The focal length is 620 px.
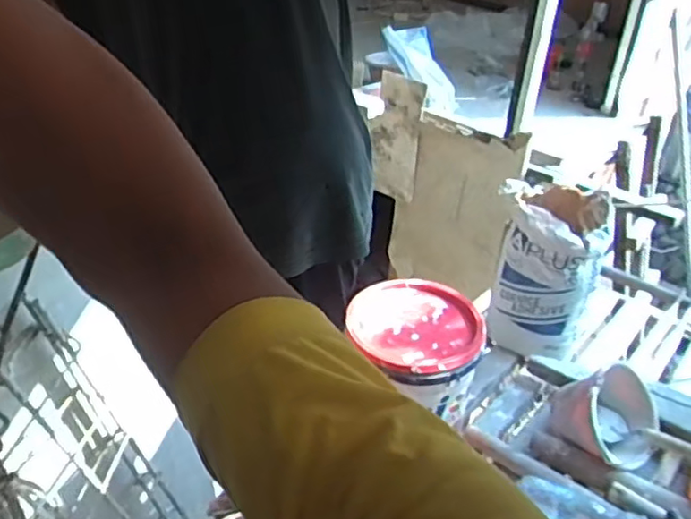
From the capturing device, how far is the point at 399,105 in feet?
9.126

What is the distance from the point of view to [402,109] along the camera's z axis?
2.785 meters

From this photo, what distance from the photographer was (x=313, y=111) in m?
0.687

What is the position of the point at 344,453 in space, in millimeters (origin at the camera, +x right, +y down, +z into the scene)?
(-1, 72, 232)

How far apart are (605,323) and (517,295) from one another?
76.4 cm

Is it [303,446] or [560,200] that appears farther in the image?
[560,200]

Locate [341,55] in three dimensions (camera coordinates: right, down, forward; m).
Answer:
(-0.005, -0.239, 0.731)

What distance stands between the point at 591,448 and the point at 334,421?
135.4cm

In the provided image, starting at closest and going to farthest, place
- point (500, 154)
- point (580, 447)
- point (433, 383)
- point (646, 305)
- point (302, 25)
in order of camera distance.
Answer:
point (302, 25), point (433, 383), point (580, 447), point (646, 305), point (500, 154)

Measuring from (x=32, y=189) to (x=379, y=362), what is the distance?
41.76 inches

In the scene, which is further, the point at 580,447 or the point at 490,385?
the point at 490,385

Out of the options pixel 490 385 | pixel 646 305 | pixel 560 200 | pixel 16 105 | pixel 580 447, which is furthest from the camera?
pixel 646 305

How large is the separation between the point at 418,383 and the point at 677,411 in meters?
0.716

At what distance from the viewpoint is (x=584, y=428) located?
142.0 centimetres

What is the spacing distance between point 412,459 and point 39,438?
1.314 metres

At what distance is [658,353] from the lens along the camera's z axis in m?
2.234

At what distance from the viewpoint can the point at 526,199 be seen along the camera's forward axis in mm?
1658

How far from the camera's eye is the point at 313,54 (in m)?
0.675

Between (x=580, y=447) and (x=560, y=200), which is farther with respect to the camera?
(x=560, y=200)

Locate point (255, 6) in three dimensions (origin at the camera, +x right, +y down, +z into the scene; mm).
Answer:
(-94, -265, 653)

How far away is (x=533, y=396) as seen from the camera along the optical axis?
65.52 inches

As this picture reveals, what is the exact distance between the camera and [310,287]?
763 millimetres

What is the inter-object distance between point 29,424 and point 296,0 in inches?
41.15
